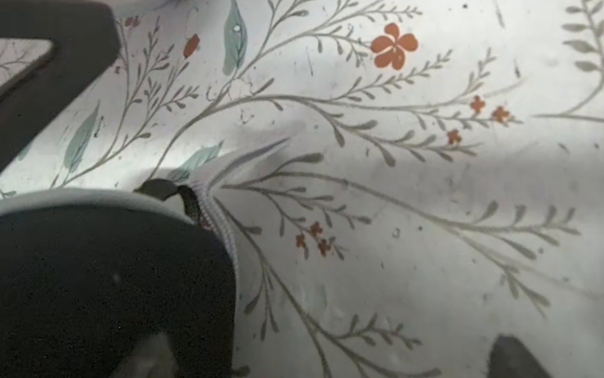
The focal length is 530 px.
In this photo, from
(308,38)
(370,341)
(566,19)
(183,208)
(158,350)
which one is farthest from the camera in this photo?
(183,208)

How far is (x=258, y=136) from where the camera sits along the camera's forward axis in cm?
18.0

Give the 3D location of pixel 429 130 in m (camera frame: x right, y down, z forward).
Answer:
(0.035, -0.016, 0.143)

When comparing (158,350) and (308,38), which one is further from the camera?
(308,38)

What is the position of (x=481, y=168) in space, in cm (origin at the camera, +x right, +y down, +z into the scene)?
(4.6, -0.6, 13.4)

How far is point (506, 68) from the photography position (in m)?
0.132

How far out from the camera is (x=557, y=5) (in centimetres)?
12.5

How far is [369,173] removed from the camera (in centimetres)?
15.3

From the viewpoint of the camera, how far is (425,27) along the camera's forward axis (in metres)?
0.147

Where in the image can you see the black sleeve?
(39,343)

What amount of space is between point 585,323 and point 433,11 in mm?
82

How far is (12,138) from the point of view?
0.437ft

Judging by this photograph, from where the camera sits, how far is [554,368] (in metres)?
0.122

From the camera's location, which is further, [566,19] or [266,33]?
[266,33]

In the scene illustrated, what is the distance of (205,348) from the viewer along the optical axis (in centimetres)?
14.4

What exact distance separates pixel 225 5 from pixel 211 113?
0.040m

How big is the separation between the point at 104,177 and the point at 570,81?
183 mm

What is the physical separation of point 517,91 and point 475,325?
54mm
